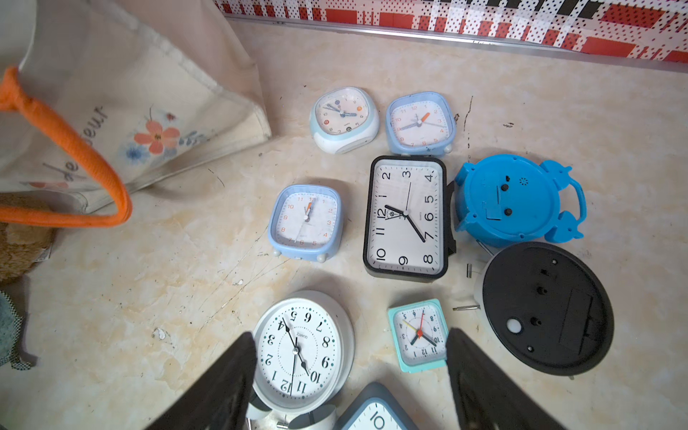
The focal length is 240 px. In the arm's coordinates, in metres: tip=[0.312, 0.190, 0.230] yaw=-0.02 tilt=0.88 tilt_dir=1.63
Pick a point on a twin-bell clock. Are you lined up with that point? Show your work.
Twin-bell clock: pixel (298, 349)
Going straight down, the gripper lands at: (365, 332)
Offset right in the image ≈ -0.072 m
Offset up in the image ≈ -0.015 m
Image right, in the arm's axes = (cos(yaw), sin(yaw)) = (cos(-0.02), sin(-0.02)) = (1.000, -0.020)
Image up, in the arm's axes = (-sin(yaw), cos(yaw)) = (0.020, 1.000)
Move = offset right * image right + offset up * image up = -0.072 * (1.000, -0.020) + (-0.015) * (0.020, 1.000) = (-0.072, -0.014) m
Target = tip + move = (0.312, 0.190) + (-0.072, -0.014) = (0.240, 0.176) m
Length of the move = sqrt((-0.072)^2 + (-0.014)^2) = 0.073 m
Lined up (within 0.02 m)? 0.073 >= 0.02, so no
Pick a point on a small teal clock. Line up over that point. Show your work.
Small teal clock: pixel (419, 335)
Going straight down, the gripper lands at: (365, 332)
Offset right in the image ≈ 0.060 m
Offset up in the image ≈ -0.001 m
Image right, in the arm's axes = (cos(yaw), sin(yaw)) = (cos(-0.02), sin(-0.02)) = (1.000, -0.020)
Image up, in the arm's axes = (-sin(yaw), cos(yaw)) = (0.020, 1.000)
Move = offset right * image right + offset up * image up = 0.060 * (1.000, -0.020) + (-0.001) * (0.020, 1.000) = (0.060, -0.002) m
Target = tip + move = (0.312, 0.190) + (0.060, -0.002) = (0.372, 0.188) m
Length of the move = sqrt(0.060^2 + (-0.002)^2) = 0.060 m
Lined up before moving (within 0.02 m)? 0.060 >= 0.02, so no
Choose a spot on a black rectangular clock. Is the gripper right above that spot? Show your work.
Black rectangular clock: pixel (405, 215)
Going straight down, the gripper lands at: (365, 332)
Offset right in the image ≈ 0.056 m
Offset up in the image ≈ 0.125 m
Image right, in the arm's axes = (cos(yaw), sin(yaw)) = (cos(-0.02), sin(-0.02)) = (1.000, -0.020)
Image up, in the arm's axes = (-sin(yaw), cos(yaw)) = (0.020, 1.000)
Move = offset right * image right + offset up * image up = 0.056 * (1.000, -0.020) + 0.125 * (0.020, 1.000) = (0.059, 0.124) m
Target = tip + move = (0.312, 0.190) + (0.059, 0.124) = (0.371, 0.314) m
Length of the move = sqrt(0.059^2 + 0.124^2) = 0.137 m
Lined up (within 0.02 m)? 0.137 >= 0.02, so no
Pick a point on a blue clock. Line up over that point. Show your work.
Blue clock: pixel (514, 200)
Going straight down, the gripper lands at: (365, 332)
Offset right in the image ≈ 0.184 m
Offset up in the image ≈ 0.138 m
Image right, in the arm's axes = (cos(yaw), sin(yaw)) = (cos(-0.02), sin(-0.02)) = (1.000, -0.020)
Image up, in the arm's axes = (-sin(yaw), cos(yaw)) = (0.020, 1.000)
Move = offset right * image right + offset up * image up = 0.184 * (1.000, -0.020) + 0.138 * (0.020, 1.000) = (0.187, 0.134) m
Target = tip + move = (0.312, 0.190) + (0.187, 0.134) = (0.499, 0.324) m
Length of the move = sqrt(0.187^2 + 0.134^2) = 0.230 m
Lined up before moving (within 0.02 m)? 0.230 >= 0.02, so no
